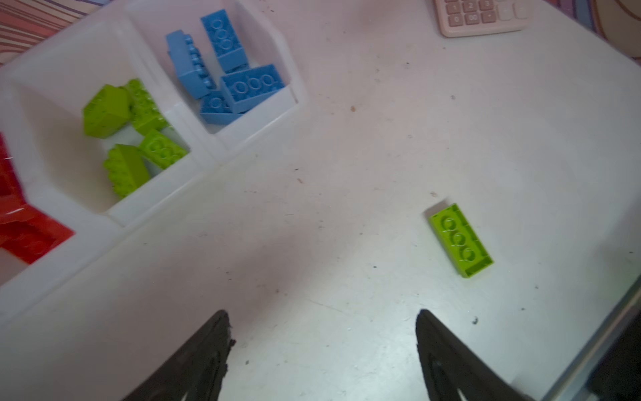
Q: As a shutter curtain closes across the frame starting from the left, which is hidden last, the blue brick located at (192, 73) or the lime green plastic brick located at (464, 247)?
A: the lime green plastic brick
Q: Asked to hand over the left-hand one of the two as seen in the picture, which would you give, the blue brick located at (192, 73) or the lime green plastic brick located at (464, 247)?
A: the blue brick
